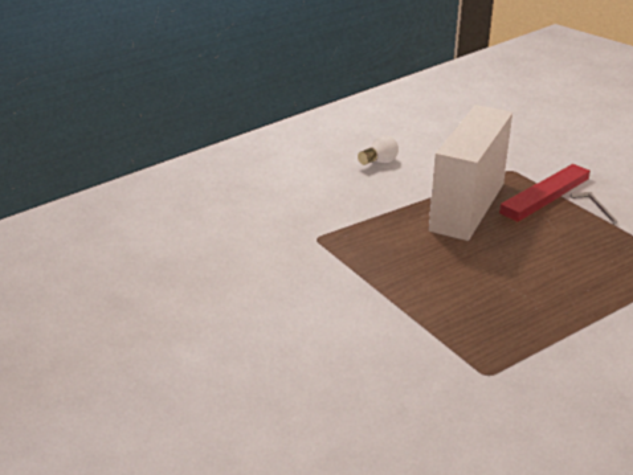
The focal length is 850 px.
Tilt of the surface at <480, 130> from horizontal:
0°
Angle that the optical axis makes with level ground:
32°
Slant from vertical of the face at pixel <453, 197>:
0°
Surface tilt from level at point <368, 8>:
90°
